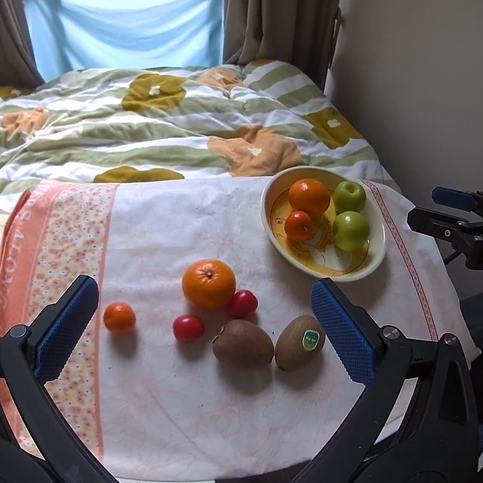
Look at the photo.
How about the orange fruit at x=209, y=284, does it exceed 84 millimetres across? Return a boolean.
false
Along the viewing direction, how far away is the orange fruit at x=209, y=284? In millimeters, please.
247 millimetres, roughly.
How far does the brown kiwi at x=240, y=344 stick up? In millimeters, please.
I'd say 40 millimetres.
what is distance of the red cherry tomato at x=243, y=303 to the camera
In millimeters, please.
Close to 254 millimetres.
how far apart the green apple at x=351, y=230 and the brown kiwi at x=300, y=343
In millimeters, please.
About 160 millimetres.
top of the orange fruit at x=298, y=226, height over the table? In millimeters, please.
It reaches 41 millimetres.
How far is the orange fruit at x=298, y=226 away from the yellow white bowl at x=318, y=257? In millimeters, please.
About 54 millimetres, straight-line.
